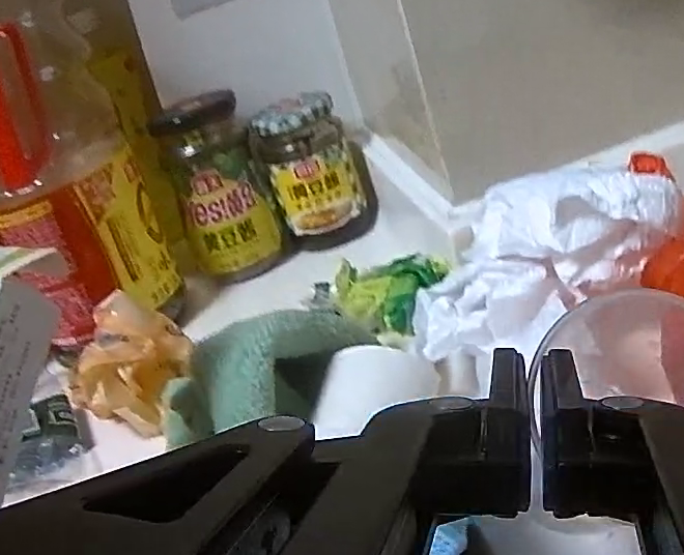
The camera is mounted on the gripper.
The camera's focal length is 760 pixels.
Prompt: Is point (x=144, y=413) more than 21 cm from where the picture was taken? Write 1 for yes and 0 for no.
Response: 1

